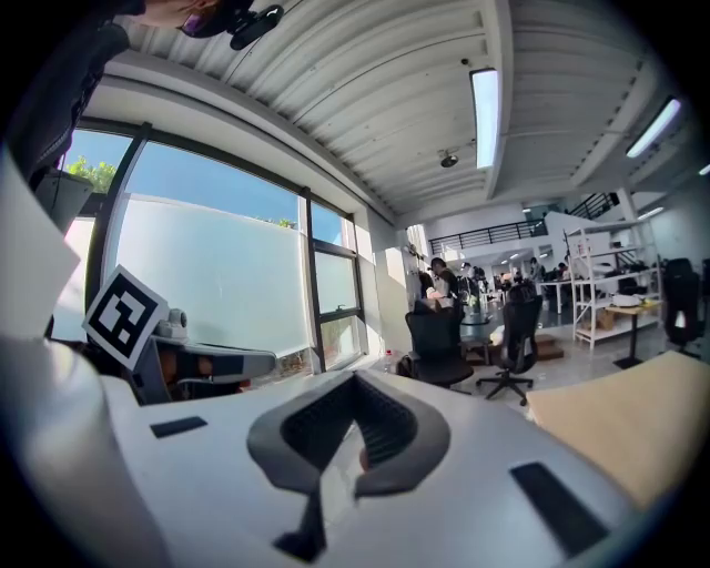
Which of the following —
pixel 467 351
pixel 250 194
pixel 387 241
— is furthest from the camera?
pixel 387 241

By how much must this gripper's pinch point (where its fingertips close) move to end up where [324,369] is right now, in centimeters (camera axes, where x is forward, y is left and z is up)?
(147.1, 32.8, -80.7)

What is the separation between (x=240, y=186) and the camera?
1139 mm

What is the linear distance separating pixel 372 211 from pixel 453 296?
1.702 metres

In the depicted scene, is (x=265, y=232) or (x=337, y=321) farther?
(x=337, y=321)

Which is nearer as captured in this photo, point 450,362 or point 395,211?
point 450,362

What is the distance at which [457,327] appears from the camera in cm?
175.1

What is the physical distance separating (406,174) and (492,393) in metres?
2.775

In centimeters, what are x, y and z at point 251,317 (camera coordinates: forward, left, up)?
(117.8, 83.7, -25.5)

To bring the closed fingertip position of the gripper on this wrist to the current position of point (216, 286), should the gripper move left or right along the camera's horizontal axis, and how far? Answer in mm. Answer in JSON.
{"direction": "left", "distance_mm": 988}

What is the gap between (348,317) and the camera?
2.287 m

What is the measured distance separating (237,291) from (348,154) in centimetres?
176.7

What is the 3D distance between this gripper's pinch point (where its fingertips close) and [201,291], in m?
1.303

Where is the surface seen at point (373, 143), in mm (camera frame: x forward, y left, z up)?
(1448, -167, 1496)

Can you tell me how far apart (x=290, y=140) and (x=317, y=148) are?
1.052ft

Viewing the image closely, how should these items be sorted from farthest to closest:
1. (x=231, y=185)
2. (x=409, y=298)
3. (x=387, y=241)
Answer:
(x=387, y=241), (x=409, y=298), (x=231, y=185)

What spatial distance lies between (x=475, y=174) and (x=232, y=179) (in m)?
2.984

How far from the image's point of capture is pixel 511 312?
1.089 m

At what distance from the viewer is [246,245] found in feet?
3.905

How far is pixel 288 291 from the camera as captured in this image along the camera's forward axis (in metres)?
1.498

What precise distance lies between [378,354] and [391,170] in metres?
2.416

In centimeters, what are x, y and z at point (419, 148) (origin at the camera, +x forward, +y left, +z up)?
(150.5, -70.2, 154.8)

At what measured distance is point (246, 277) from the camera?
117.9cm

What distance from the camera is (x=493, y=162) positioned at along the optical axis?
1.225m

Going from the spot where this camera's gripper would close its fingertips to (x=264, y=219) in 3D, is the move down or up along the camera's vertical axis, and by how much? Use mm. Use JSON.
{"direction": "up", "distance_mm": 652}

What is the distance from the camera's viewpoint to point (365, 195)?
7.051ft
